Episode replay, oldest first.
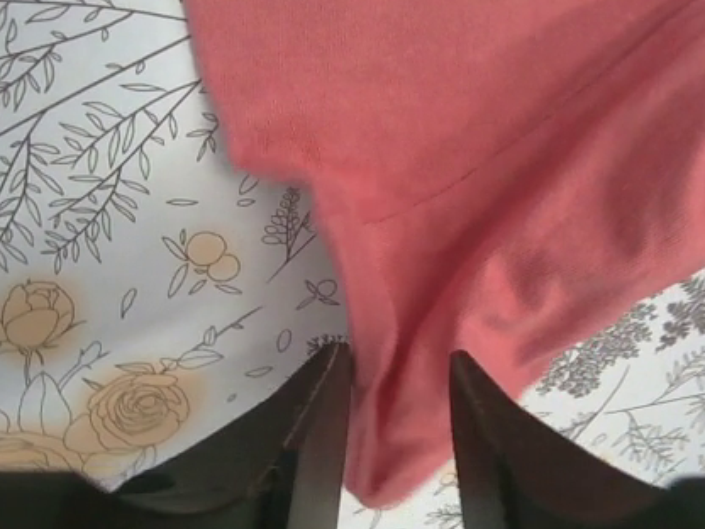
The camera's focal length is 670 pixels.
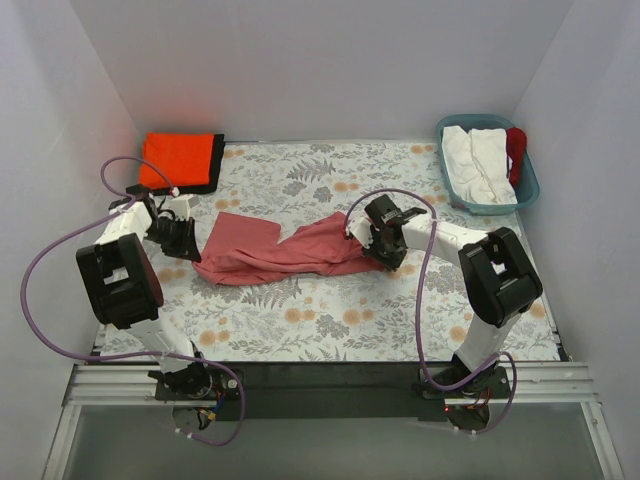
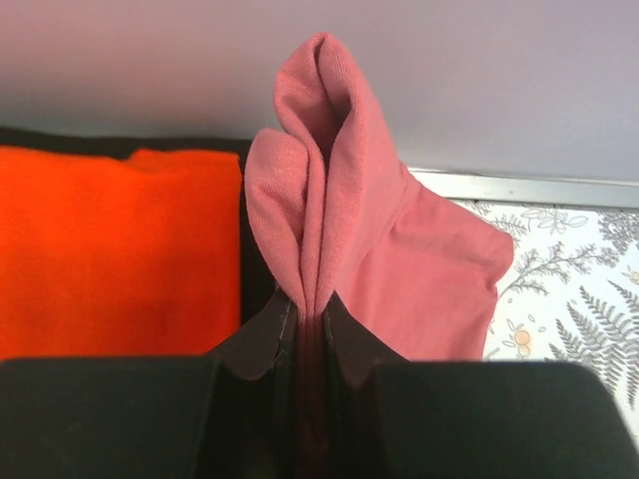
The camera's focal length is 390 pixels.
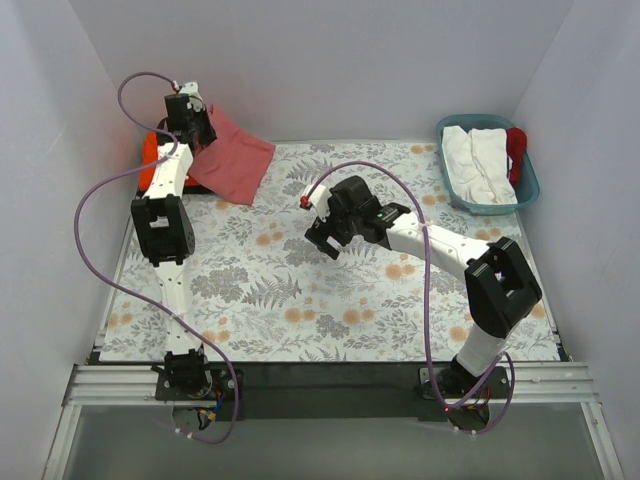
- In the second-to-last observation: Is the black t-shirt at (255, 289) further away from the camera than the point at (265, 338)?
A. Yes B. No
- A
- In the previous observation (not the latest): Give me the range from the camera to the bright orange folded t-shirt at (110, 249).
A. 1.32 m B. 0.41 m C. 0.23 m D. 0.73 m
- C
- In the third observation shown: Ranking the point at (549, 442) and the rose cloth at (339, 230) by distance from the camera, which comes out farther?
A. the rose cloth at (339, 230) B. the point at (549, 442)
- A
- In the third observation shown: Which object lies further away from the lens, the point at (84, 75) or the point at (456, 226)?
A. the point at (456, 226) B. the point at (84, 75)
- A
